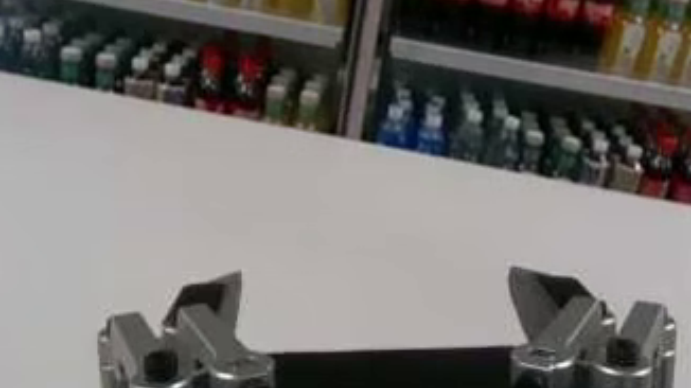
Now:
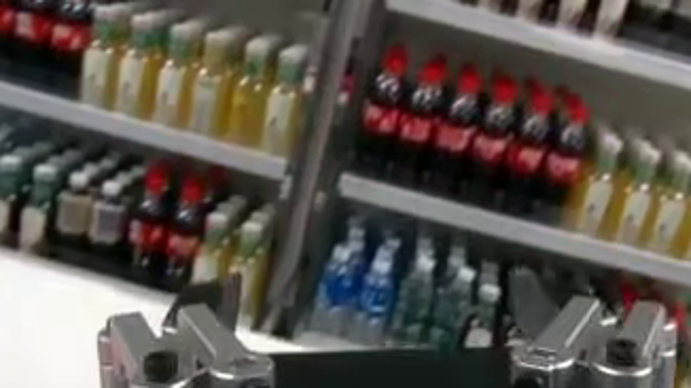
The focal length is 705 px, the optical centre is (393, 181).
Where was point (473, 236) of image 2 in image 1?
[516, 85]
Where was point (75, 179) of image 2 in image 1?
[136, 63]
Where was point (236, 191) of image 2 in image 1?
[284, 65]
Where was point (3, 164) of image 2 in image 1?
[65, 55]
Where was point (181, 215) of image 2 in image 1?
[241, 89]
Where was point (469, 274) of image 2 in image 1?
[514, 122]
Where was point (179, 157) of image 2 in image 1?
[230, 36]
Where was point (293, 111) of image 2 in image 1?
out of view
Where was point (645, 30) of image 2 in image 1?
out of view
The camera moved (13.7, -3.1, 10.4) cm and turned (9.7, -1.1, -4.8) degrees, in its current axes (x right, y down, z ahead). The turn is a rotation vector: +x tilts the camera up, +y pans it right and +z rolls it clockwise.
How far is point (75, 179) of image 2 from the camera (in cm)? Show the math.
Match in image 1: (136, 63)
Lens distortion: small
Corrected for the turn = (136, 63) rotated by (-9.7, 1.1, 4.8) degrees = (161, 164)
Parallax in x = 161 - 75 = 86 px
Pixels from centre = 161 - 393 = -232 px
Depth = (focal length * move right - pixels from centre * move ahead) / parallax = (705 * 13.7 - (-232) * 10.4) / 86 = (9658.5 - (-2412.8)) / 86 = 12071.3 / 86 = 140.4 cm
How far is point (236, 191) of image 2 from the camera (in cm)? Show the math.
Match in image 1: (284, 65)
Lens distortion: small
Corrected for the turn = (284, 65) rotated by (-9.7, 1.1, 4.8) degrees = (304, 177)
Parallax in x = 304 - 236 = 68 px
Pixels from centre = 304 - 393 = -89 px
Depth = (focal length * move right - pixels from centre * move ahead) / parallax = (705 * 13.7 - (-89) * 10.4) / 68 = (9658.5 - (-925.6)) / 68 = 10584.1 / 68 = 155.6 cm
